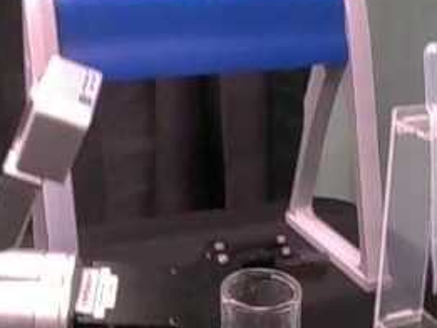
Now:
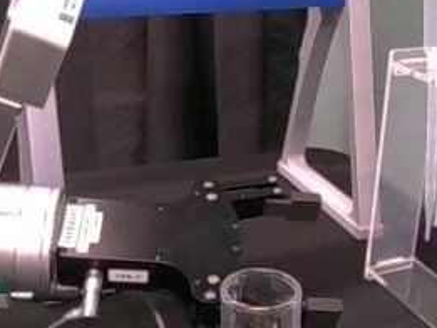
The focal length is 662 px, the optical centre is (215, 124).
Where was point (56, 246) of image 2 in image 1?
[73, 311]
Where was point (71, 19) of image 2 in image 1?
[89, 100]
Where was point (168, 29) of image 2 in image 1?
[175, 82]
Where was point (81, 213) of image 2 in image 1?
[96, 277]
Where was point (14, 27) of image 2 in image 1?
[36, 110]
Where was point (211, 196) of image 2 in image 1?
[222, 258]
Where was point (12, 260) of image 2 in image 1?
[31, 325]
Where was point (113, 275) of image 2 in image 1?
out of view
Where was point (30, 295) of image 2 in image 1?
out of view
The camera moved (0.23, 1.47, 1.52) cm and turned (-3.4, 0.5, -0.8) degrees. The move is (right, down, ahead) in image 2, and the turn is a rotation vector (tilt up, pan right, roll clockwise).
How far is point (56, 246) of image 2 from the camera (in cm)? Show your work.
Same point in image 1: (73, 311)
Lens distortion: small
Corrected for the turn = (73, 311) rotated by (3.4, -0.5, 0.8) degrees = (67, 268)
Shift in y = 268 - 246 = 22 px
Pixels from centre = 268 - 124 = 144 px
Depth = (focal length * move down - pixels from centre * move ahead) / shift = (662 * 1.47 - 144 * 1.52) / 22 = (973.14 - 218.88) / 22 = 754.26 / 22 = 34.3 cm
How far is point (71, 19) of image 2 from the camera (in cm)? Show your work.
Same point in image 1: (89, 100)
Lens distortion: small
Corrected for the turn = (89, 100) rotated by (3.4, -0.5, 0.8) degrees = (83, 59)
Shift in y = 59 - 19 = 40 px
Pixels from centre = 59 - 124 = -65 px
Depth = (focal length * move down - pixels from centre * move ahead) / shift = (662 * 1.47 - (-65) * 1.52) / 40 = (973.14 - (-98.8)) / 40 = 1071.94 / 40 = 26.8 cm
